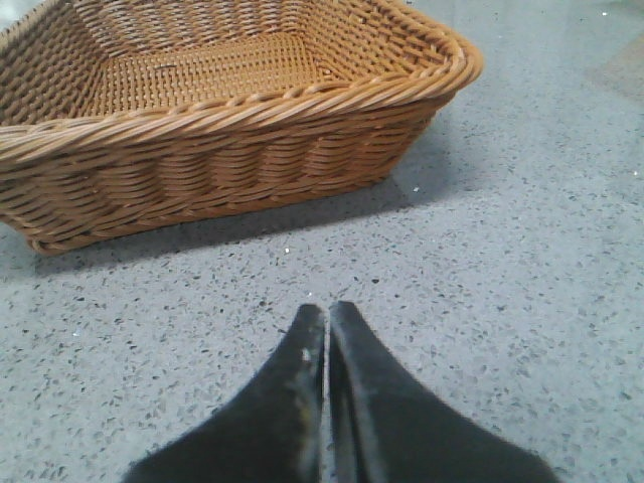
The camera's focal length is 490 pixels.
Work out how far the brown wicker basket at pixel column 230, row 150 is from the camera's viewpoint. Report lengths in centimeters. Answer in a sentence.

Relative to the camera, the brown wicker basket at pixel column 230, row 150 sits at a depth of 19.9 cm.

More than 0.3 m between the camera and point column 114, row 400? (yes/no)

no

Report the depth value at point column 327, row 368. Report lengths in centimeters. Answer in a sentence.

The z-distance from the camera to point column 327, row 368 is 11.9 cm.

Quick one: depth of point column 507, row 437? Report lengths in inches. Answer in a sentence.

The depth of point column 507, row 437 is 5.5 in.

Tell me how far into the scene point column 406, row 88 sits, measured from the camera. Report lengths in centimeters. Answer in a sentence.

Point column 406, row 88 lies at roughly 18.9 cm from the camera.

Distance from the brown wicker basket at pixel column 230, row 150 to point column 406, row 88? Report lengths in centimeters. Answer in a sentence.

The direct distance between point column 406, row 88 and the brown wicker basket at pixel column 230, row 150 works out to 7.3 cm.

